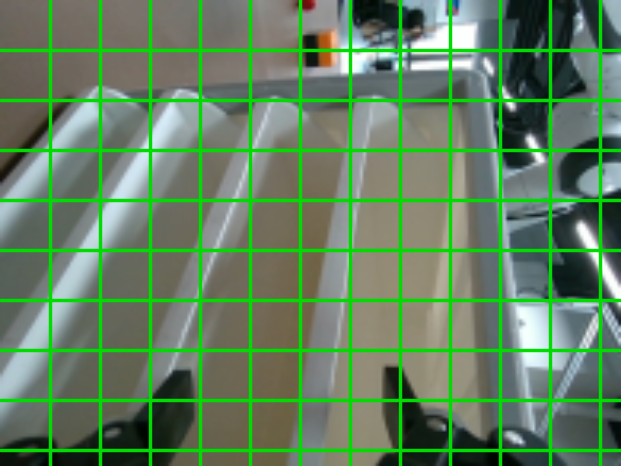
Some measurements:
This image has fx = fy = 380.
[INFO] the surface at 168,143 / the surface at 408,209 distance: 18 centimetres
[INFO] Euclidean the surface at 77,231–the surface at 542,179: 64 centimetres
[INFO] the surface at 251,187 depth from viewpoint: 22 centimetres
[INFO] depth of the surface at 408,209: 29 centimetres
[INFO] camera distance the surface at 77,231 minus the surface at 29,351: 3 centimetres
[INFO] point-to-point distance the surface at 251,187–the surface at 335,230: 7 centimetres
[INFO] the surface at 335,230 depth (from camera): 18 centimetres
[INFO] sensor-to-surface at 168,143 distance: 25 centimetres
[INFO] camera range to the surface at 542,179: 59 centimetres
